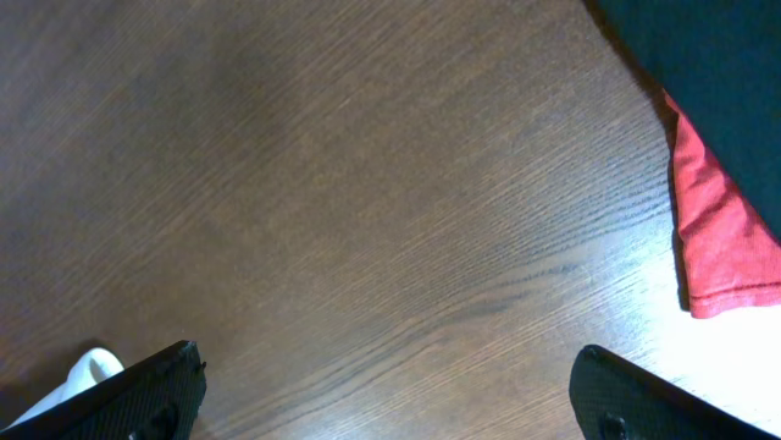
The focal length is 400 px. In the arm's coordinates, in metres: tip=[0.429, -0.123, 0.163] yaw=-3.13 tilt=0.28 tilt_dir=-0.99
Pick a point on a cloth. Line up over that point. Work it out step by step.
Cloth: at (703, 44)
Spot straight below the gripper: (428, 223)
Error right in the image ≈ 0.140 m
Error up in the image ≈ 0.103 m
Image right, in the arm's axes = (cos(yaw), sin(yaw)) = (cos(-3.13), sin(-3.13)) = (-1.000, -0.012)
Image up, in the arm's axes = (-sin(yaw), cos(yaw)) = (0.012, -1.000)
Move = error right × image right + error up × image up = 0.140 × (-1.000, -0.012) + 0.103 × (0.012, -1.000) = (-0.139, -0.105) m
Target = tip + move = (0.429, -0.123) + (-0.139, -0.105) = (0.290, -0.228) m
Length of the move = √((-0.139)² + (-0.105)²) = 0.174 m
Lined up already (within 0.02 m)? 0.174 ≥ 0.02, so no
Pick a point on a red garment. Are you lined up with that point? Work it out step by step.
Red garment: at (730, 246)
Spot straight below the gripper: (428, 223)
Error right in the image ≈ 0.175 m
Error up in the image ≈ -0.005 m
Image right, in the arm's axes = (cos(yaw), sin(yaw)) = (cos(-3.13), sin(-3.13)) = (-1.000, -0.012)
Image up, in the arm's axes = (-sin(yaw), cos(yaw)) = (0.012, -1.000)
Move = error right × image right + error up × image up = 0.175 × (-1.000, -0.012) + (-0.005) × (0.012, -1.000) = (-0.175, 0.003) m
Target = tip + move = (0.429, -0.123) + (-0.175, 0.003) = (0.254, -0.120) m
Length of the move = √((-0.175)² + 0.003²) = 0.175 m
Lined up (within 0.02 m)? 0.175 ≥ 0.02, so no
